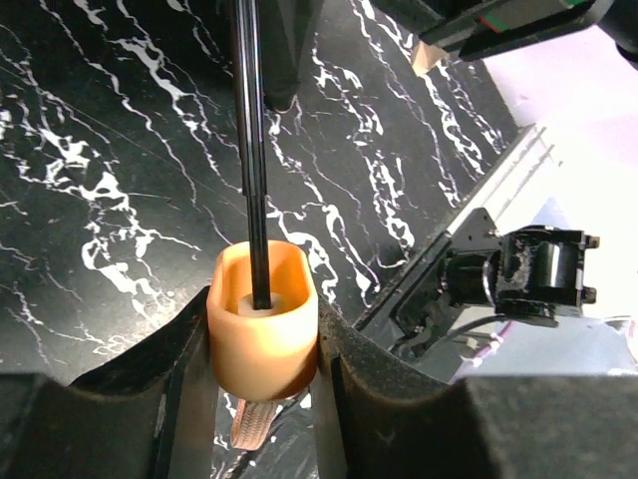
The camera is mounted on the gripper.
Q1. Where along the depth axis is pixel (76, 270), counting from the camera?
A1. 296mm from the camera.

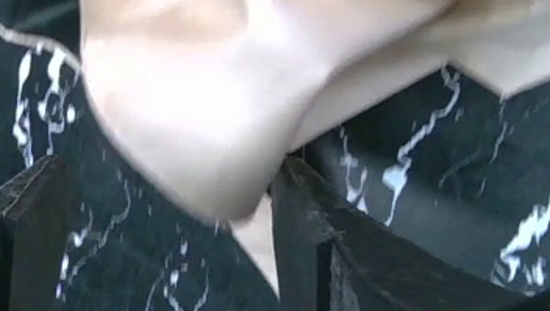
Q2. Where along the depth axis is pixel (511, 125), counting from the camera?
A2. 199mm from the camera.

